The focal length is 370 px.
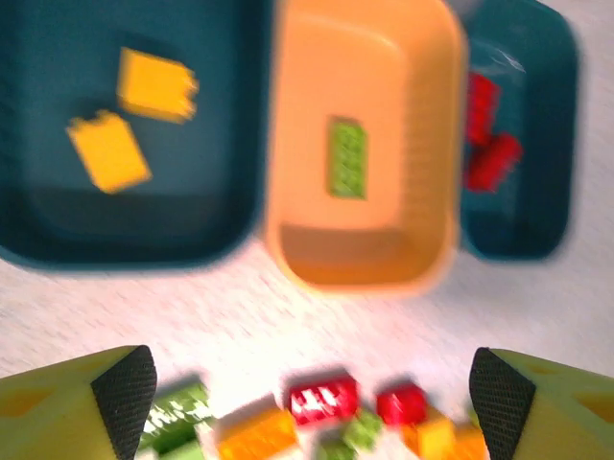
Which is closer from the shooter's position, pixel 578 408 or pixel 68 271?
pixel 578 408

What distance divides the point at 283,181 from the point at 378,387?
0.732 feet

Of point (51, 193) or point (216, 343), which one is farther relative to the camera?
point (216, 343)

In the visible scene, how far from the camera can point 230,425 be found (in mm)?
310

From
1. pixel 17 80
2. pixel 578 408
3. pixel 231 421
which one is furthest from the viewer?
pixel 231 421

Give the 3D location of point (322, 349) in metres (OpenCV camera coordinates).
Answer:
(0.015, 0.110, 0.342)

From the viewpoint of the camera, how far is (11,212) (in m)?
0.227

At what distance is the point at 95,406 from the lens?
0.225 feet

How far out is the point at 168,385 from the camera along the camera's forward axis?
28.9cm

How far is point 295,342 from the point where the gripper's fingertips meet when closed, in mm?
247

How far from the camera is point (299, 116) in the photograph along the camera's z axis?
0.319 m

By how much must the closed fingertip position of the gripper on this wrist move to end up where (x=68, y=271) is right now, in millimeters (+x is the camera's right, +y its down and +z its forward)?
(-133, -11, 111)

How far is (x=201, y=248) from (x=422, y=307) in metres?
0.237

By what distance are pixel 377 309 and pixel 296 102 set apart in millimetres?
207

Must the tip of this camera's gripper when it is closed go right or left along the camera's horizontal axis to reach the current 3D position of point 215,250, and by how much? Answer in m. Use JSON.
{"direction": "left", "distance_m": 0.063}

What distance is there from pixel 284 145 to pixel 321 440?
0.270 meters

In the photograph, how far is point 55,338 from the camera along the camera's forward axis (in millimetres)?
257

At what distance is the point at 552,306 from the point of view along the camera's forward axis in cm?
47.0

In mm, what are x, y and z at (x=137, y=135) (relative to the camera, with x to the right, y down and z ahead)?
(-123, -68, 270)

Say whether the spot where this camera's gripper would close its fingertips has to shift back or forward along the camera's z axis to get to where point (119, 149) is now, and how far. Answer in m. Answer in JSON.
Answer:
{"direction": "forward", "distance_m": 0.145}

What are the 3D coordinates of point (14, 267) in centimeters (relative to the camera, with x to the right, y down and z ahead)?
(-19.5, 2.6, 24.7)

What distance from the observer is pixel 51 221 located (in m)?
0.250

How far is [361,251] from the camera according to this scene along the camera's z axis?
13.74 inches

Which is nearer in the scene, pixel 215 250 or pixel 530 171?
pixel 215 250

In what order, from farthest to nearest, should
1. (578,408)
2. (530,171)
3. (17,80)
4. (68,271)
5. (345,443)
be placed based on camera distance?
(530,171), (345,443), (17,80), (68,271), (578,408)

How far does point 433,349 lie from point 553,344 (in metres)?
0.200

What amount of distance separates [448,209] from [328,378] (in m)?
0.186
